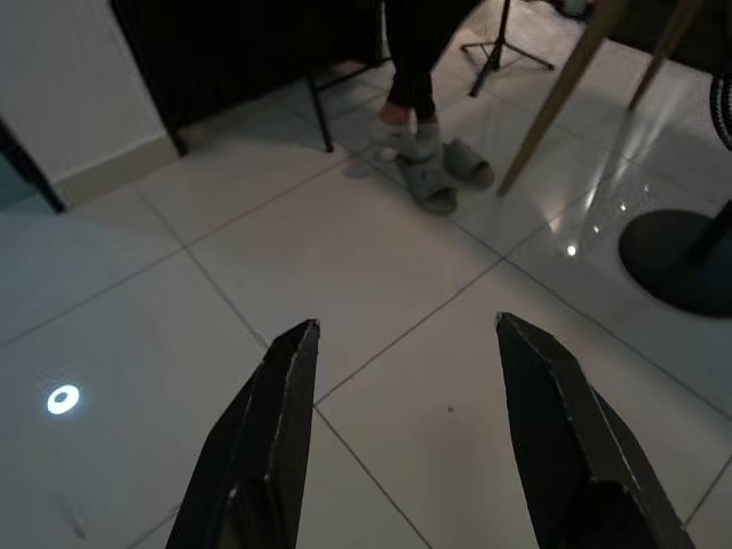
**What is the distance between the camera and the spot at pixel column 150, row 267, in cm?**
That's 103.1 cm.

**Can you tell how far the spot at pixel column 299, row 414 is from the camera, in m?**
Close to 0.086 m.

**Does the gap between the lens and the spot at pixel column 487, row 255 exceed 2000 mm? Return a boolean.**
false

